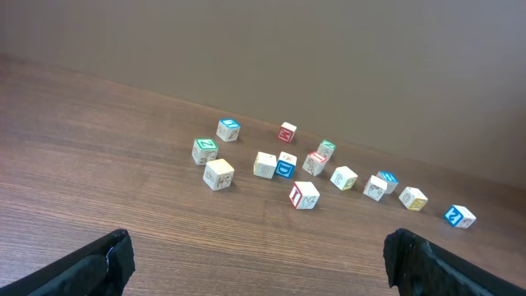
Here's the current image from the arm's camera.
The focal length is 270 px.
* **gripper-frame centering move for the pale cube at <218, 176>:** left: 6.2 cm, down: 12.2 cm
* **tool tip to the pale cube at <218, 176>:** 27.6 cm
